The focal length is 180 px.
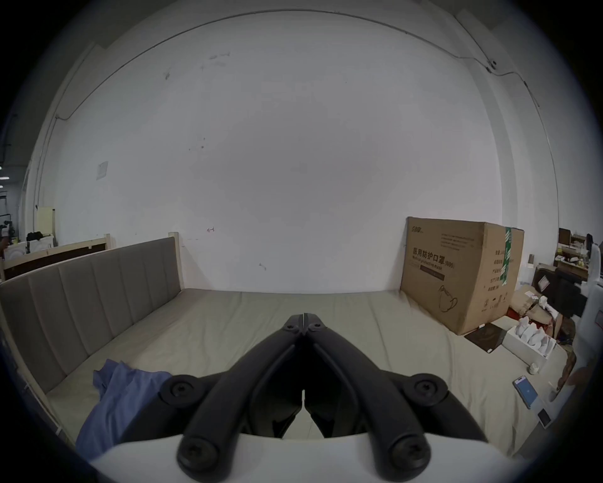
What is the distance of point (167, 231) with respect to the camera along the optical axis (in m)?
1.02

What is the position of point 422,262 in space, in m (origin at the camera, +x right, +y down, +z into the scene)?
(0.701, 0.118, 0.884)

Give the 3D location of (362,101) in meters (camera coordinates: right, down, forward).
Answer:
(0.413, -0.952, 0.920)

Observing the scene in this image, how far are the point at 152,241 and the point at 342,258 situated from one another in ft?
3.68

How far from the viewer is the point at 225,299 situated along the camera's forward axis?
94.2 cm

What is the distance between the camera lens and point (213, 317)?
0.73 m

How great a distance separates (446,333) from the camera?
554mm

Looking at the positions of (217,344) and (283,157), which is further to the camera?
(283,157)

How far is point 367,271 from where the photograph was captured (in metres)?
1.08

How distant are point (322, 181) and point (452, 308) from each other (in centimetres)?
96.9

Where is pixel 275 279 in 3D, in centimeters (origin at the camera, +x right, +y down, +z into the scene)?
(-16.1, 22.7, 107.5)

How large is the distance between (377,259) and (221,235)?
988 millimetres

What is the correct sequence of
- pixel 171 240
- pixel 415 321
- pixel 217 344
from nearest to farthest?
pixel 217 344 < pixel 415 321 < pixel 171 240

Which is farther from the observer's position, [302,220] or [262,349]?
[302,220]

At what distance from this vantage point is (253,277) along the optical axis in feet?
3.52

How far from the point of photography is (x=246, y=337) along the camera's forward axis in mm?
621

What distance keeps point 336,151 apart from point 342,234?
0.50 meters

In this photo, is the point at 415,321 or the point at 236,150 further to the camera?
the point at 236,150

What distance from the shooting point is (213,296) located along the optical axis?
0.97 m

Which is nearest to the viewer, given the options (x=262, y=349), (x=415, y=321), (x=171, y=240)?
(x=262, y=349)

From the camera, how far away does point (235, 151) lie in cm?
96.5

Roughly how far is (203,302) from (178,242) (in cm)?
46.2

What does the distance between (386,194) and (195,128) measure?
4.440 feet
